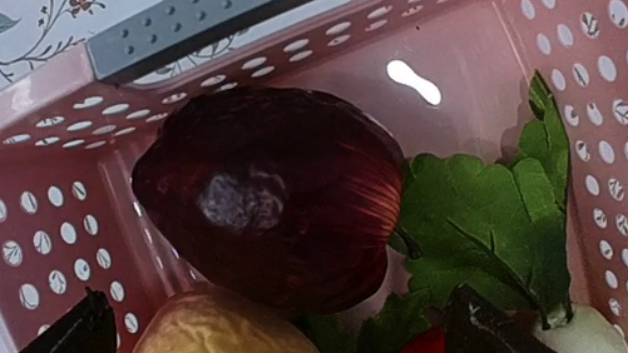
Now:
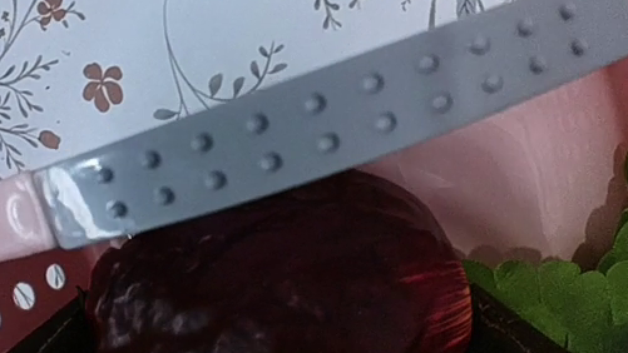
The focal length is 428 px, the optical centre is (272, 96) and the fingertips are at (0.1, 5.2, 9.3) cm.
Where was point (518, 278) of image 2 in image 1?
[429, 169]
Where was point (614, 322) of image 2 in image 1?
[532, 216]
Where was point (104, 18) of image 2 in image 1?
[119, 6]
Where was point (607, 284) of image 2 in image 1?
[513, 178]
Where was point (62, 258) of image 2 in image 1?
[85, 176]
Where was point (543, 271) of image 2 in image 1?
[450, 162]
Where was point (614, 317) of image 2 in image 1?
[530, 211]
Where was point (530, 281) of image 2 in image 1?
[440, 171]
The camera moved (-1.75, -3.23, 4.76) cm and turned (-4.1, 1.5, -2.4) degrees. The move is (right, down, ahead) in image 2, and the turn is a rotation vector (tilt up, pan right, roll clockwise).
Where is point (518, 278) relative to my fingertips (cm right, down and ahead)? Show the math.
In image 1: (429, 169)
Lens distortion: too large to triangulate
Depth: about 10.1 cm
Right of the camera: about 7.0 cm
Down from the camera: about 5.2 cm
Offset = (right, down, depth) - fingertips = (7.0, 5.2, 10.1) - (0.1, 5.2, 9.3) = (6.9, 0.0, 0.8) cm
Would closing now pinch that exact spot? no
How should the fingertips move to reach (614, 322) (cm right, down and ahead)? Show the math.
In image 1: (532, 216)
Lens distortion: too large to triangulate
Depth: about 9.1 cm
Right of the camera: about 10.8 cm
Down from the camera: about 7.1 cm
Offset = (right, down, depth) - fingertips = (10.8, 7.1, 9.1) - (0.1, 5.2, 9.3) = (10.7, 1.9, -0.2) cm
Would closing now pinch that exact spot? no
